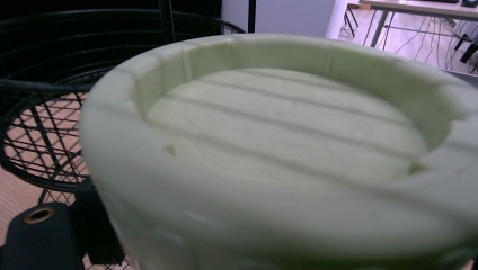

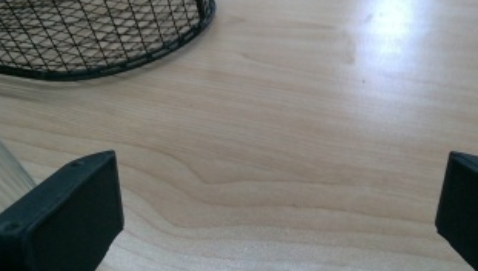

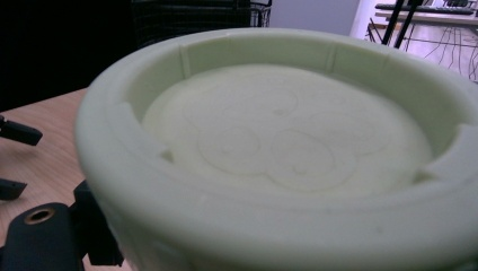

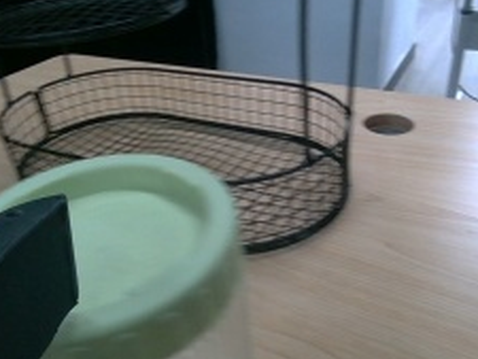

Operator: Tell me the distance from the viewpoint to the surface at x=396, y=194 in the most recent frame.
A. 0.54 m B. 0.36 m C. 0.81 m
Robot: B. 0.36 m
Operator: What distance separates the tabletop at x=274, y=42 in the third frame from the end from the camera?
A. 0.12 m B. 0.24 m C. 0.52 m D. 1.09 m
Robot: B. 0.24 m
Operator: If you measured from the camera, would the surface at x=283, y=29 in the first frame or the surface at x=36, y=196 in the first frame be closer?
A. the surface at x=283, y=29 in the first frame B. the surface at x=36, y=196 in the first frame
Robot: B. the surface at x=36, y=196 in the first frame
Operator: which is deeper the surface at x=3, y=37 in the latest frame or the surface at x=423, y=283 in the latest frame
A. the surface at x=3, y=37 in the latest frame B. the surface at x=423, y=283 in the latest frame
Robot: A. the surface at x=3, y=37 in the latest frame
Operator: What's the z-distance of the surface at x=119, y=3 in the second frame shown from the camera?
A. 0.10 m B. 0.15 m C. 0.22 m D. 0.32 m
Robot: D. 0.32 m
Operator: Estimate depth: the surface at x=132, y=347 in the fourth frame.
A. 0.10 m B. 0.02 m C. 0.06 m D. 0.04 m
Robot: A. 0.10 m
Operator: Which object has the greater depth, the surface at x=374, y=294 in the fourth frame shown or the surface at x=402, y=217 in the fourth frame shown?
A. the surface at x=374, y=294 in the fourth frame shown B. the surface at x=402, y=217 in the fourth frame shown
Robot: B. the surface at x=402, y=217 in the fourth frame shown
